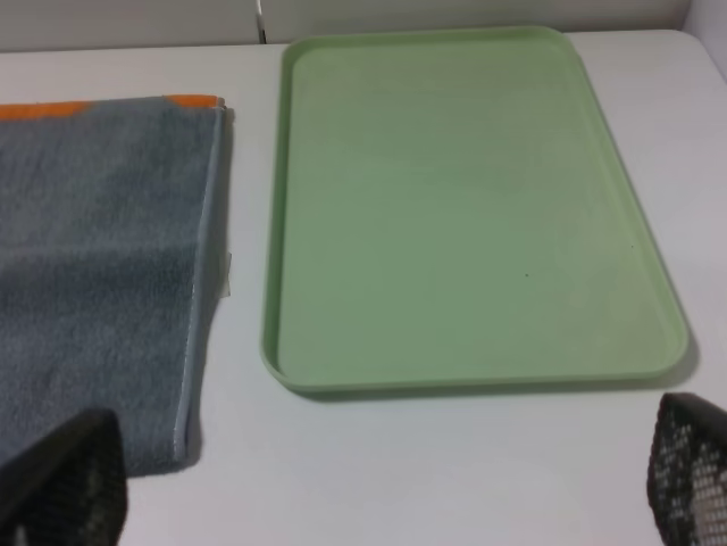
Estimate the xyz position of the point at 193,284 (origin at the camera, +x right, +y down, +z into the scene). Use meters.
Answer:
(-0.113, 0.007, 0.452)

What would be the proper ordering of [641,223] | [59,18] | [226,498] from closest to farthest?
[226,498] < [641,223] < [59,18]

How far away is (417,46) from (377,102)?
0.295ft

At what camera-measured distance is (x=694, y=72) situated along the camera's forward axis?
0.612 meters

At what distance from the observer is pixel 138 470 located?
1.261 ft

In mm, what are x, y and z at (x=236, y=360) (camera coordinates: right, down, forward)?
(-81, 53, 433)

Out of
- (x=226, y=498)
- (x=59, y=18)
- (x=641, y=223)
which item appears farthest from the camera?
(x=59, y=18)

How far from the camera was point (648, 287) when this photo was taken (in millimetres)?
462

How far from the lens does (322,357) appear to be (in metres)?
0.431

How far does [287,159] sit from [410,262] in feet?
0.460

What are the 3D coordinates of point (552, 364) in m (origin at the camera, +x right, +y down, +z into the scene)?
(0.114, 0.055, 0.426)

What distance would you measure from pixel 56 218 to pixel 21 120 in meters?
0.131

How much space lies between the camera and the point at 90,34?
2.097ft

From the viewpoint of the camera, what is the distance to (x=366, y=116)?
1.895 ft

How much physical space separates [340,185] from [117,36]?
28.3 centimetres

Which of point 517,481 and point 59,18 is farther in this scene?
point 59,18

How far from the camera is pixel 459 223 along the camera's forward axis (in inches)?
19.68

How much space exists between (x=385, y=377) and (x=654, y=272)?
196mm

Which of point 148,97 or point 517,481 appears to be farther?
point 148,97

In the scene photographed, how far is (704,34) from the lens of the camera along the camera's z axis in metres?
0.634

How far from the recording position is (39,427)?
1.292 ft

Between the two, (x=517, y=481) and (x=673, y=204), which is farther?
(x=673, y=204)

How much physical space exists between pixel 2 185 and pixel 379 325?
0.308 metres
